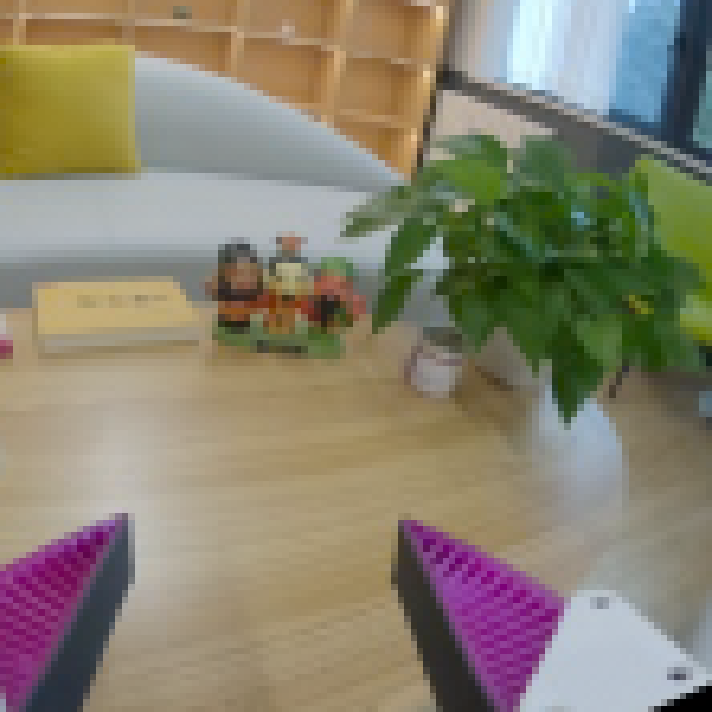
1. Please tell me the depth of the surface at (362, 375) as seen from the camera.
0.716 m
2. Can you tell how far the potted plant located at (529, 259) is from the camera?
0.606 m
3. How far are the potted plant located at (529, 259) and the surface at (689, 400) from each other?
2.096 m
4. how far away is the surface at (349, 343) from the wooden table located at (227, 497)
0.339 m
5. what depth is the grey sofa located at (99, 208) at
1.095 m
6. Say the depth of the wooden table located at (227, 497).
0.486 m
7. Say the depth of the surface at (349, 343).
0.774 m
